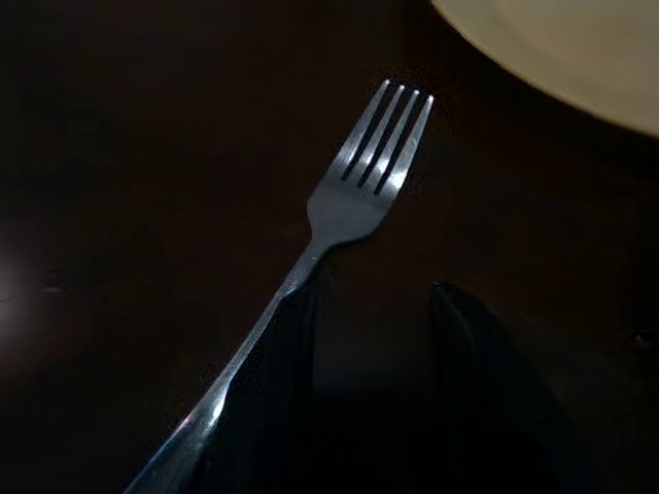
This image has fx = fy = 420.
Measured from the camera, the closer of the spot at <536, 429> and the spot at <16, 479> is the spot at <536, 429>.
The distance separating the spot at <79, 169> and the spot at <110, 446> is roughly 84 mm.
Seen from the camera, the spot at <79, 169> lies at a depth of 132 mm.
Looking at the spot at <110, 446> and the spot at <232, 166>, what sits nearer the lens is the spot at <110, 446>.
From where the picture was taken, the spot at <244, 438> is about 64 mm away.
Relative to the camera, the spot at <277, 394> sits at a depth of 69 mm.
Measured point to point, the spot at <16, 479> and the spot at <244, 438> are 68 mm apart.
